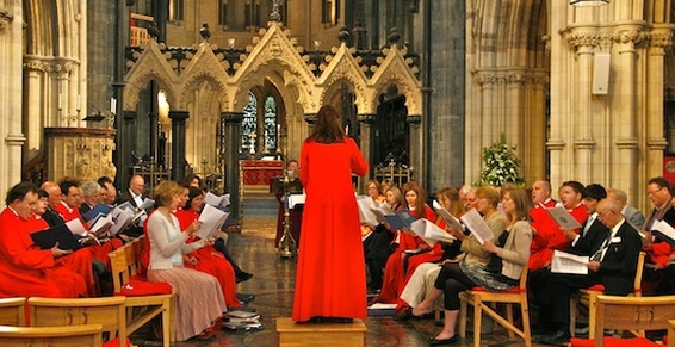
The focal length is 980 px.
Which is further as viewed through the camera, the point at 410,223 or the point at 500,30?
the point at 500,30

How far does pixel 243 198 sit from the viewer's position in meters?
25.3

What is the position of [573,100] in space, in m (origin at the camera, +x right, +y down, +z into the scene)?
(3.15, -0.97, 13.00)

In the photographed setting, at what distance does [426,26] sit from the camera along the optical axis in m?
19.6

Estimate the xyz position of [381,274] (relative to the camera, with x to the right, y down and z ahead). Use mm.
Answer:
(502, 1168, 11245)

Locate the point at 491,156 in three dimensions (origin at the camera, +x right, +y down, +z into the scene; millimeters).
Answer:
(2666, -288, 16817)

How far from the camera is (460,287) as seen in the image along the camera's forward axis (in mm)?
7883

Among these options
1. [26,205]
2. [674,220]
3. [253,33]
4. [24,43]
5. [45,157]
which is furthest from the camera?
[253,33]

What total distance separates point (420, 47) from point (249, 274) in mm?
10125

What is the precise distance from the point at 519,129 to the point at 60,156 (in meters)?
8.51

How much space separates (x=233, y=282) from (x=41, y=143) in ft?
27.4

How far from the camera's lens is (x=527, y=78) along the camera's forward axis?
58.0 ft

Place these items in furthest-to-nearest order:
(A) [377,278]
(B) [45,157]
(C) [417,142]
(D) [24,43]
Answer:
(C) [417,142]
(D) [24,43]
(B) [45,157]
(A) [377,278]

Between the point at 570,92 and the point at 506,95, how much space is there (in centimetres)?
462

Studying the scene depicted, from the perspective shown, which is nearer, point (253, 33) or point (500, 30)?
point (500, 30)

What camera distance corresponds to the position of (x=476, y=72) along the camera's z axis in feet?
59.6

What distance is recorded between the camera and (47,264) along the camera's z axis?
274 inches

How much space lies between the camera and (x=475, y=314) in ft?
25.0

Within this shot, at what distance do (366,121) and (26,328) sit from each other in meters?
15.5

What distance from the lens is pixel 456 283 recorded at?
7891 mm

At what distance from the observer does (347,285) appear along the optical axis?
21.0ft

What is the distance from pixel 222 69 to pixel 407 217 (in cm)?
1047

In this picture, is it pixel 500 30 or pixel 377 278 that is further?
pixel 500 30
